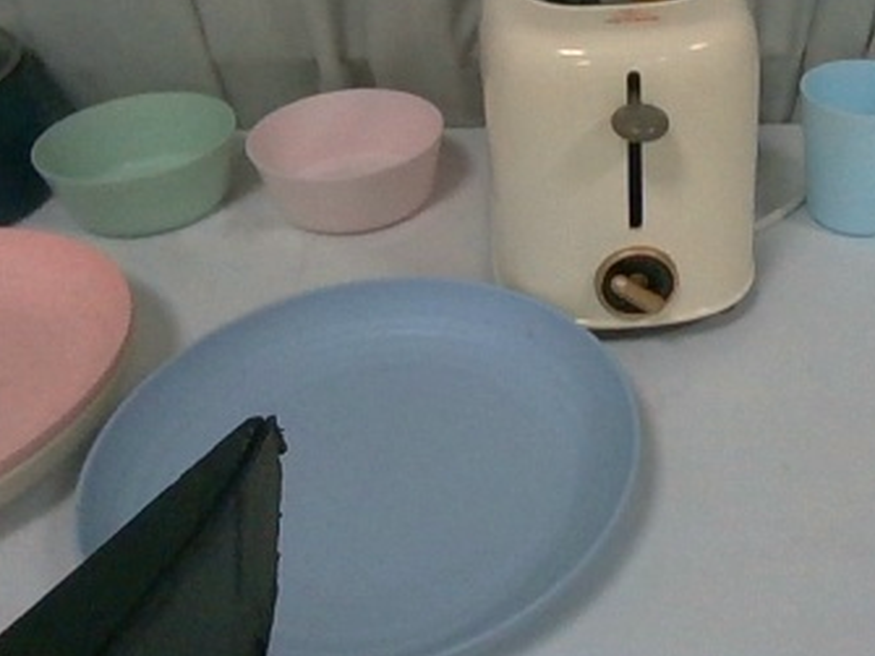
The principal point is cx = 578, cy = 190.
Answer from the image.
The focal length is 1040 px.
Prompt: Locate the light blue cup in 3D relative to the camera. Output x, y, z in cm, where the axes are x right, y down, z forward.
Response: (15.6, 0.7, 59.1)

